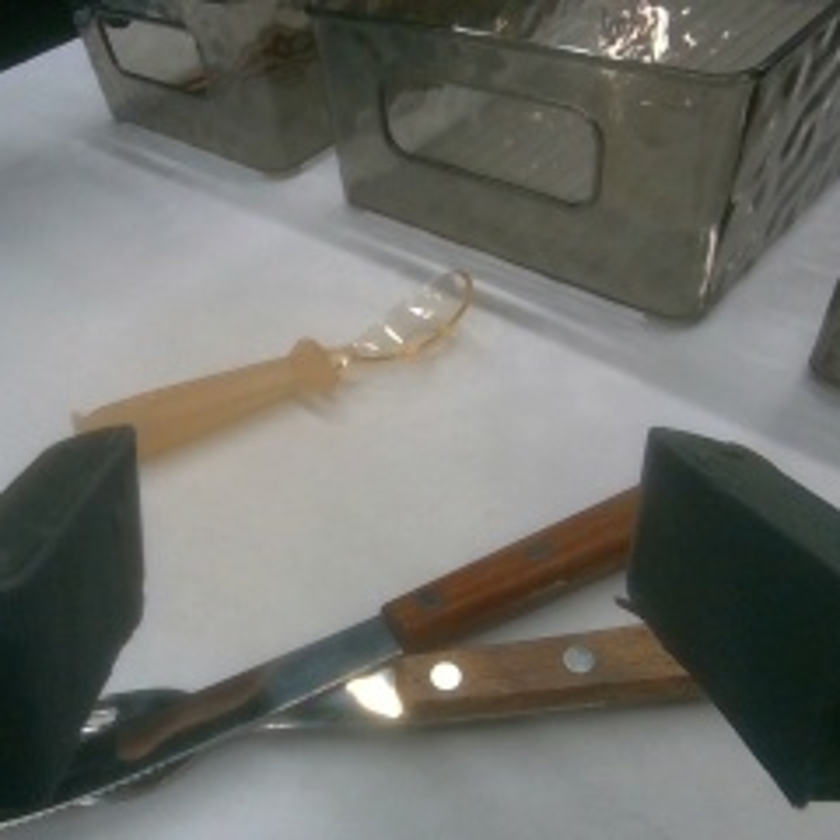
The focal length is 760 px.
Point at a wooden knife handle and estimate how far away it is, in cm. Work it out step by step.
Position in the image: (568, 554)
Edges: (509, 548), (534, 602)
Span in the image = √((534 - 509)² + (602 - 548)²) = 60 px
Physical span ≈ 1.3 cm
Depth = focal length × physical span / span in the image = 760 × 1.3 / 60 = 16.5 cm
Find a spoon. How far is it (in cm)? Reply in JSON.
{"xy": [176, 411], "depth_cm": 23.1}
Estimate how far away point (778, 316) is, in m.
0.226
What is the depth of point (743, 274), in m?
0.238
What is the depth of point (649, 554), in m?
0.096
